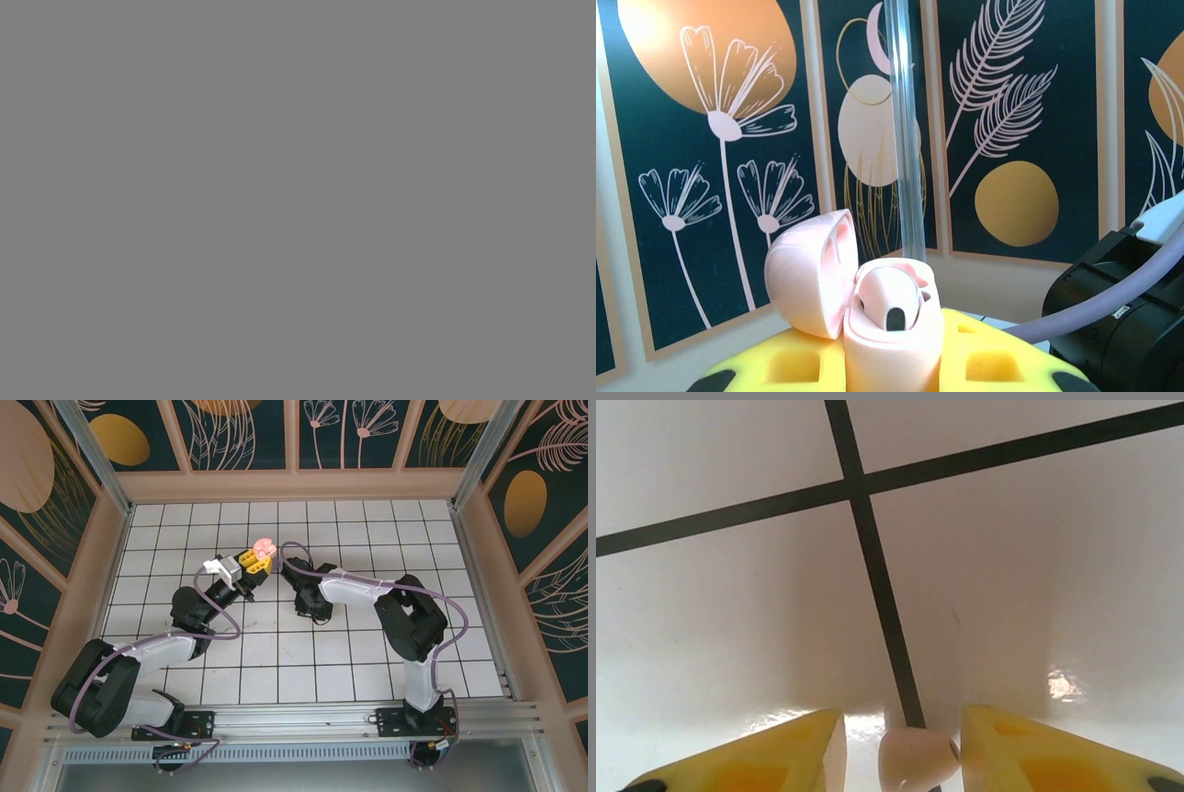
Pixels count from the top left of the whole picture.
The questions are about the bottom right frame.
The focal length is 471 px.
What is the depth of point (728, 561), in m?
0.10
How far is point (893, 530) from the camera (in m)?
0.09
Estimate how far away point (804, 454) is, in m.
0.09
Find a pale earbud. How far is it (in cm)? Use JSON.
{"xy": [911, 765], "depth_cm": 9.3}
